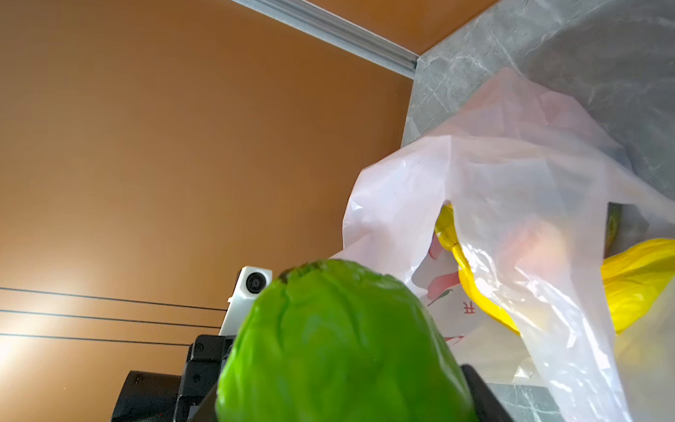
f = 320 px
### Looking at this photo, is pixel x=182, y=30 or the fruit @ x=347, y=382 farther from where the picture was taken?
Pixel x=182, y=30

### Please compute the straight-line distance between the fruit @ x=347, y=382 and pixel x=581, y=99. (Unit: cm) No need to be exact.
42 cm

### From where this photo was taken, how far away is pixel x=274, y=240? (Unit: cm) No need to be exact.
74 cm

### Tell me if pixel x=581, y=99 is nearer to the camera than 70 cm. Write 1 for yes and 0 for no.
1

